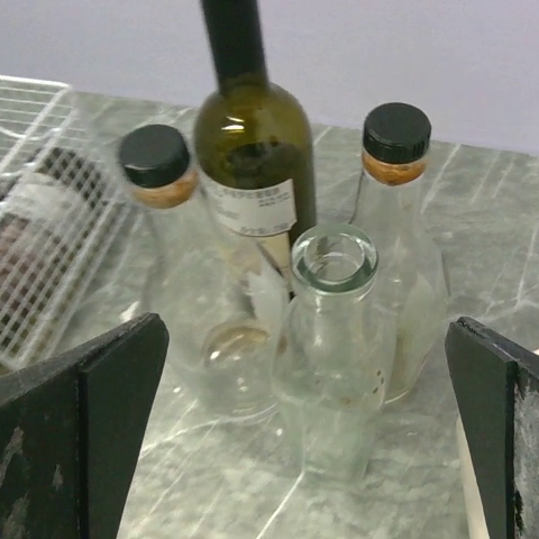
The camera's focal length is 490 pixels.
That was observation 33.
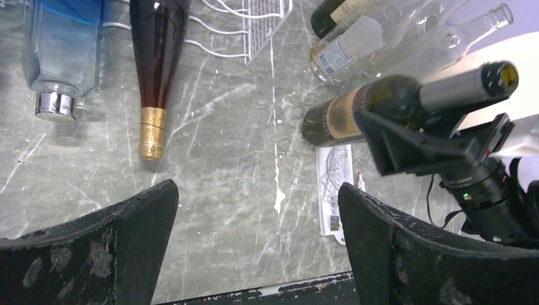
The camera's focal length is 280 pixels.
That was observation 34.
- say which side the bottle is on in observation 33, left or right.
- Right
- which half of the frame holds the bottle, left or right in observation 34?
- Right
